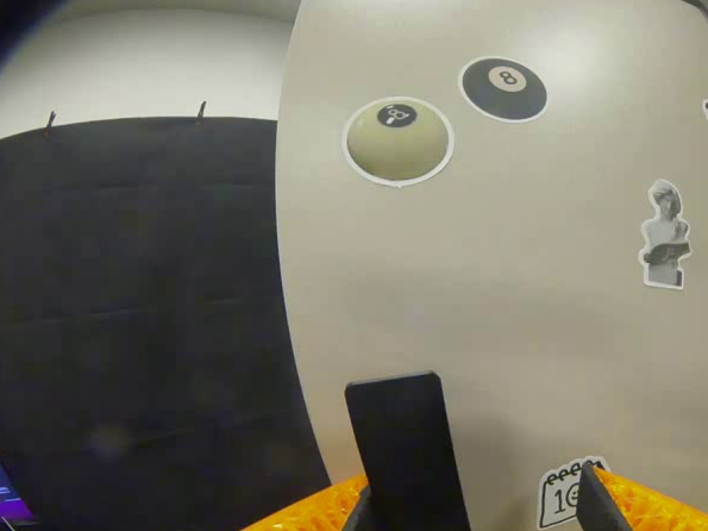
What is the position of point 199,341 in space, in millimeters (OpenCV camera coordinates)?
(-439, 209, 999)

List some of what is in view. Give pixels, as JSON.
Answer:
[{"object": "black billiard-ball sticker", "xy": [505, 88]}, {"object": "olive ball sticker", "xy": [398, 141]}, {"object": "shoe cabinet door", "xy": [540, 269]}, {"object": "statue sticker", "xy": [665, 236]}, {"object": "black handle", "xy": [415, 495]}, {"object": "calendar-like sticker", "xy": [566, 493]}]

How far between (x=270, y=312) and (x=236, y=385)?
0.253 meters

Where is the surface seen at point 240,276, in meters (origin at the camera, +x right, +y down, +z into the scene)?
(-0.336, 0.027, 1.116)

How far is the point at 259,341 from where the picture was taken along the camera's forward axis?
106.5 centimetres

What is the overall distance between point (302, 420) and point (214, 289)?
0.481 meters

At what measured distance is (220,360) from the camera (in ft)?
3.289

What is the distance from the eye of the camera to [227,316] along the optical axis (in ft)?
3.469

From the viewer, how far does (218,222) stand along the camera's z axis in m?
1.152

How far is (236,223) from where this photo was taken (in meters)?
1.175

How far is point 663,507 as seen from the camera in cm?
6.8

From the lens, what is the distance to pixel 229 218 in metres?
1.172

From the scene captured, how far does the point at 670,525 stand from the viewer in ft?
0.189
